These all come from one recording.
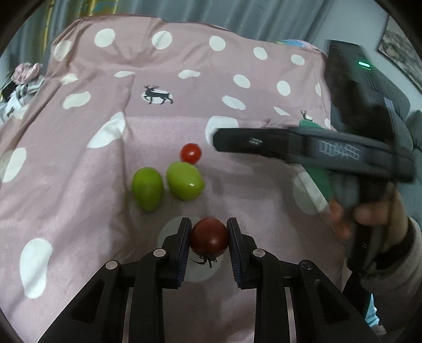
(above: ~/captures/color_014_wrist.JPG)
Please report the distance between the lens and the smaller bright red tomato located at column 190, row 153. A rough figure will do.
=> Approximately 210 millimetres
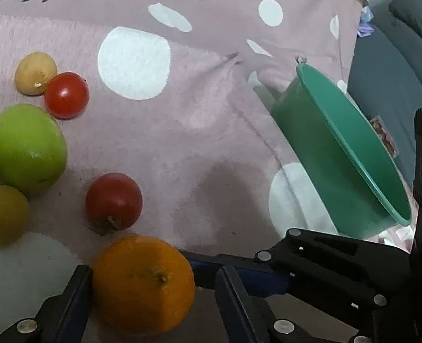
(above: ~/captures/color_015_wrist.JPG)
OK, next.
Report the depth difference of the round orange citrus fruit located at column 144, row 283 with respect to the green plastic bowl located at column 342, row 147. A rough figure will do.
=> Approximately -112 millimetres
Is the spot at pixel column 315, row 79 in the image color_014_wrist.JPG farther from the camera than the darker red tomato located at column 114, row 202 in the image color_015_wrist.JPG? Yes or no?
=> Yes
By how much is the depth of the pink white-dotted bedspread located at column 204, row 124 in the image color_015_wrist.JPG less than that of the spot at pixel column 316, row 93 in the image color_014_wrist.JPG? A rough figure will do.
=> 313 millimetres
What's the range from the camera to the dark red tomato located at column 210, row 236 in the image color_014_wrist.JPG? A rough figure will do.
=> Approximately 102 millimetres
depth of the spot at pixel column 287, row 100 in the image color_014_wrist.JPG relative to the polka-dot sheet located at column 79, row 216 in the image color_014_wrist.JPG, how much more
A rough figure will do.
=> Approximately 450 millimetres
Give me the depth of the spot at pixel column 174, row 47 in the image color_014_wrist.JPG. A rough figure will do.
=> Approximately 389 millimetres
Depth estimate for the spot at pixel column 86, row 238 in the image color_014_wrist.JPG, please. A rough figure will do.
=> Approximately 99 millimetres
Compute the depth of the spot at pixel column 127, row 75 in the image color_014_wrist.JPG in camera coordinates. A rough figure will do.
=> Approximately 349 millimetres
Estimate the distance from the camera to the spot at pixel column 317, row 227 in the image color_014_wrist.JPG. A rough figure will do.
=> Approximately 200 millimetres
